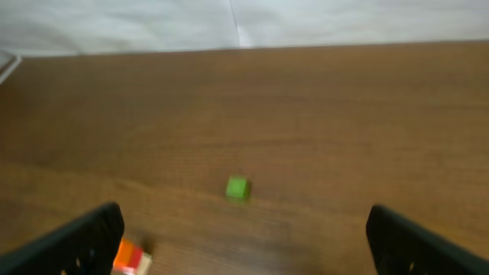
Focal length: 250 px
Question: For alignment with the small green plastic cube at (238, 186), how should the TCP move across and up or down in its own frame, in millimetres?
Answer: left 11mm, down 158mm

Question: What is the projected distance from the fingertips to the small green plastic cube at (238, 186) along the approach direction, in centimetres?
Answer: about 22cm

